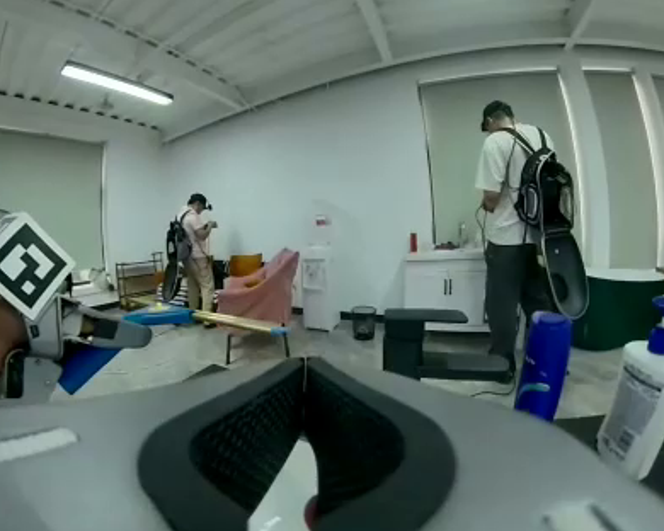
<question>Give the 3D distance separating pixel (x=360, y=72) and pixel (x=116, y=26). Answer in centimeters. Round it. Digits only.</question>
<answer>229</answer>
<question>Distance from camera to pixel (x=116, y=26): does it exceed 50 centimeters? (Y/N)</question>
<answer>Y</answer>
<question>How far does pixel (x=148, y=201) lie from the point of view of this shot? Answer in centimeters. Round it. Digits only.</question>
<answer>337</answer>
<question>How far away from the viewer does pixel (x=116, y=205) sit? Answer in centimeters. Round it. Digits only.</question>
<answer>293</answer>
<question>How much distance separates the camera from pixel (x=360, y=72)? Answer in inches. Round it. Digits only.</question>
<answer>86</answer>
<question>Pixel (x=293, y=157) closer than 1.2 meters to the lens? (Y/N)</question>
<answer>N</answer>
